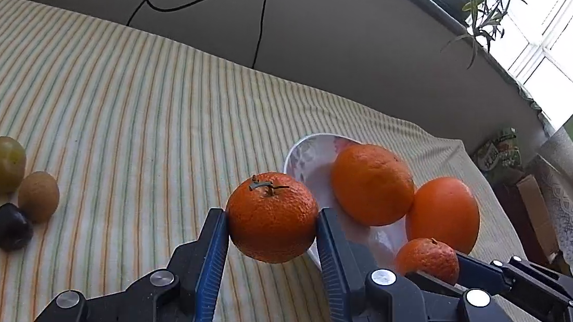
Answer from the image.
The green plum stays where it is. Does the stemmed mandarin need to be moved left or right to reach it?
left
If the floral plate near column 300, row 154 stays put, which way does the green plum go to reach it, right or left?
right
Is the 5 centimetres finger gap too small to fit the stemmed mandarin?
nope
